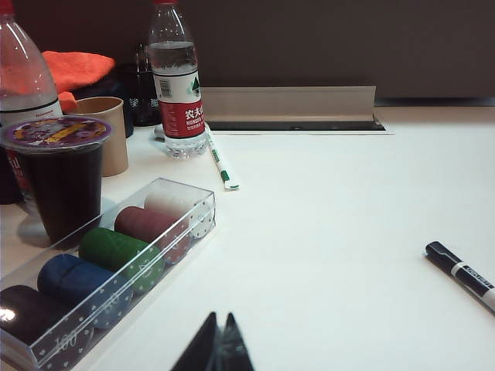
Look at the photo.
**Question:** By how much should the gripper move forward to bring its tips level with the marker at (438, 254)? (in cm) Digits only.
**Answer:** 18.7

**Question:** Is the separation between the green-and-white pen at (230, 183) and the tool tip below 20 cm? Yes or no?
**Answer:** no

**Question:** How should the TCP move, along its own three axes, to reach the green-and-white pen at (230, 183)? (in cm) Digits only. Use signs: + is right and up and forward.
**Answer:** [-2.4, -13.8, 33.6]

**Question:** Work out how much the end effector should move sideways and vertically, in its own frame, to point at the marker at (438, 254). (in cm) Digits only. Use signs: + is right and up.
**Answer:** [17.5, -13.0]

